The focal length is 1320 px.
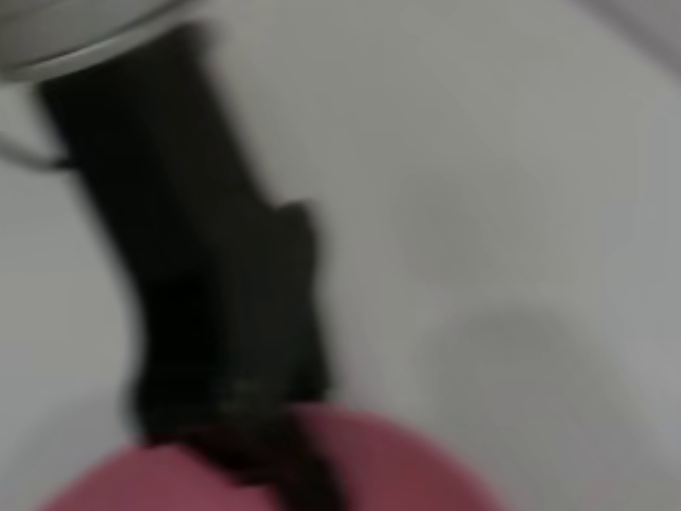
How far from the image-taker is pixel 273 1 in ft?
2.289

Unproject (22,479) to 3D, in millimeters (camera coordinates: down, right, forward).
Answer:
(78, -110, 463)

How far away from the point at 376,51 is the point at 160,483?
329 mm

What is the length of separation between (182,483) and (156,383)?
0.196 ft

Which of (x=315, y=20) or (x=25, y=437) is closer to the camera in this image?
(x=25, y=437)

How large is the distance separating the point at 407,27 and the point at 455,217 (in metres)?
0.155

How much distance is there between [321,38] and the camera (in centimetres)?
66.8

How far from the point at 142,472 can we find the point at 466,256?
19.9cm

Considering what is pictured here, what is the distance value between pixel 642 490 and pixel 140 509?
0.551 ft

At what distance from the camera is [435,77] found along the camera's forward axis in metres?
0.632

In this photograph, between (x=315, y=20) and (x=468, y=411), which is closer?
(x=468, y=411)

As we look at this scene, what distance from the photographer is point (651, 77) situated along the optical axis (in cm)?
62.0

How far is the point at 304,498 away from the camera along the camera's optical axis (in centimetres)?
35.6

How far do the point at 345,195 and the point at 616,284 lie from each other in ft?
0.400

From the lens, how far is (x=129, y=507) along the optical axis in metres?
0.376

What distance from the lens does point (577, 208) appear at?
552mm

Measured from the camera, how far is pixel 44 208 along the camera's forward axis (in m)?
0.577

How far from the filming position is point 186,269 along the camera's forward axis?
321 mm

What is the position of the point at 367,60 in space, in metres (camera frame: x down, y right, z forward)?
(-0.097, 0.014, 0.649)

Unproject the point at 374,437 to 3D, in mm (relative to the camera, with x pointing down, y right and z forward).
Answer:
(51, 9, 378)
